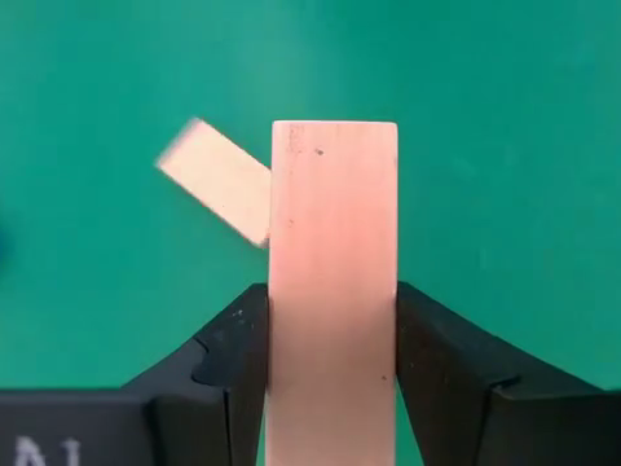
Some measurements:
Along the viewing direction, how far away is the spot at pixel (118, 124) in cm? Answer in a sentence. The spot at pixel (118, 124) sits about 22.1 centimetres away.
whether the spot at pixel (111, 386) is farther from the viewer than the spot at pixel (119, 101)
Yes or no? no
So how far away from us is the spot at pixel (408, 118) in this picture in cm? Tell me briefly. Roughly 20.8 centimetres.
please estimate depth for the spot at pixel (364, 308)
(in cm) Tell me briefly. About 9.5 centimetres from the camera.
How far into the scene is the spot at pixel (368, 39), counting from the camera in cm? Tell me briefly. Close to 22.1 centimetres.
